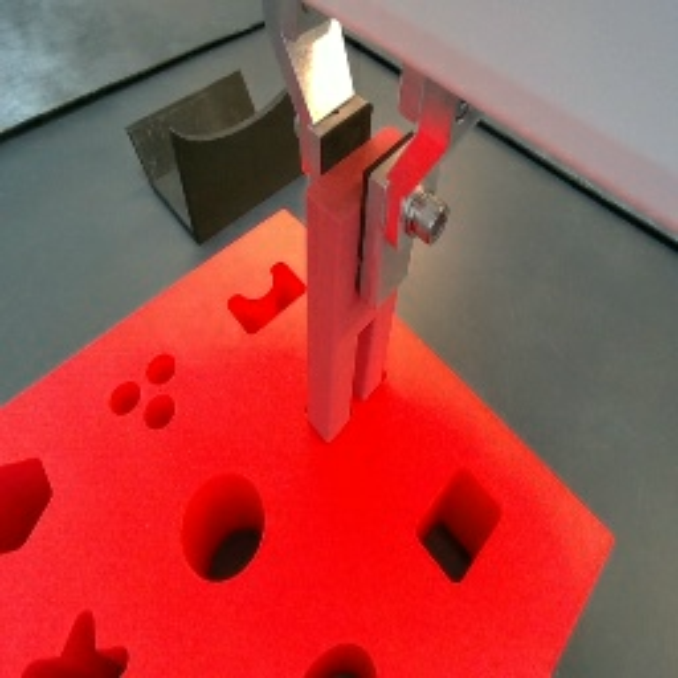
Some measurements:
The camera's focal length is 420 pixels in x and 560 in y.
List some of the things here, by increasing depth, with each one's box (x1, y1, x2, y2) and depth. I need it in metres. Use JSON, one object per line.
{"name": "red shape sorter board", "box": [0, 212, 612, 678], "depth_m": 0.180}
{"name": "dark metal curved bracket", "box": [127, 72, 302, 244], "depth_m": 0.305}

